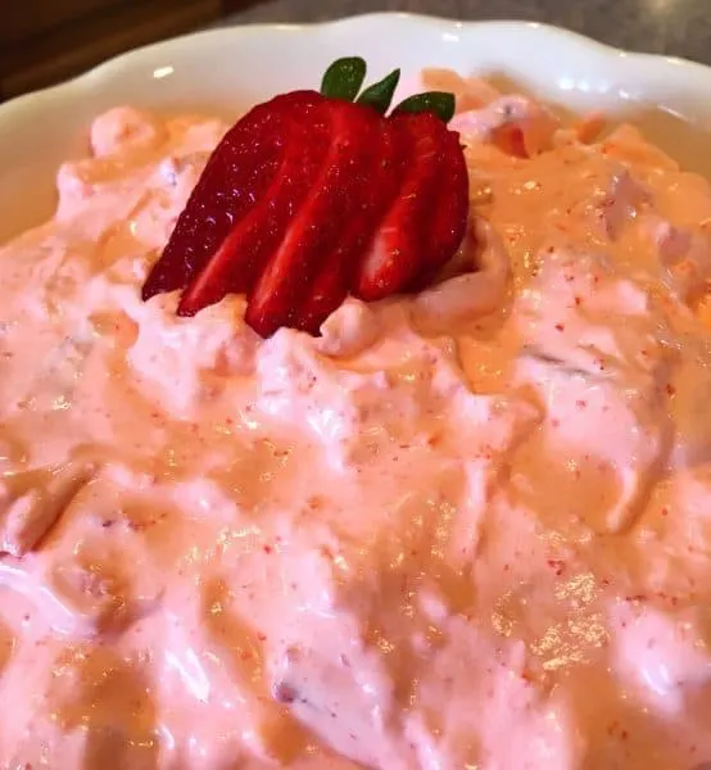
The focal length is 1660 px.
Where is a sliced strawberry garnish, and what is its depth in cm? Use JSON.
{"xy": [320, 204], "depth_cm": 24.0}
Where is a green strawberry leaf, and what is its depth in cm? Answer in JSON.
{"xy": [430, 104], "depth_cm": 26.5}
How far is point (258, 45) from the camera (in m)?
0.319
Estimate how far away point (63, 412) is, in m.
0.242
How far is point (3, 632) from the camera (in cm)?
22.6
